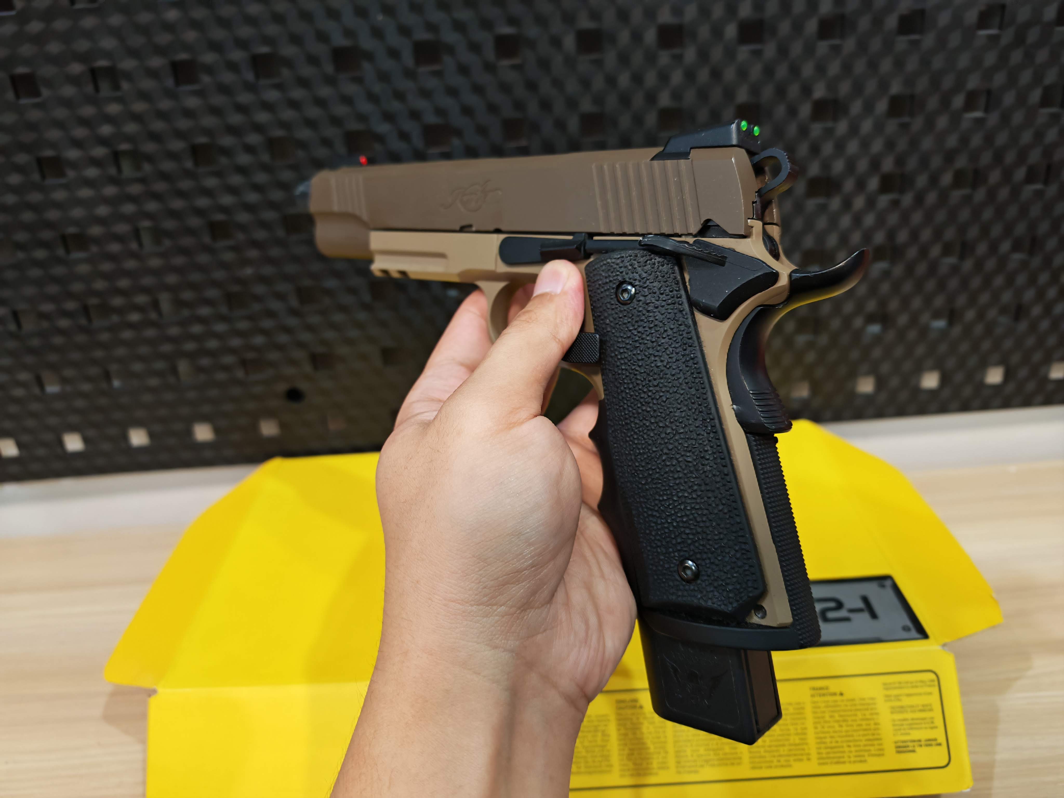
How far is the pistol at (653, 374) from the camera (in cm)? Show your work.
Edges: (335, 170), (755, 743)
Real span ≈ 25.0 cm
Span in the image = √((755 - 335)² + (743 - 170)²) = 710 px
Focal length ≈ 740 px
Depth = focal length · real span / span in the image = 740 · 25.0 / 710 = 26.1 cm
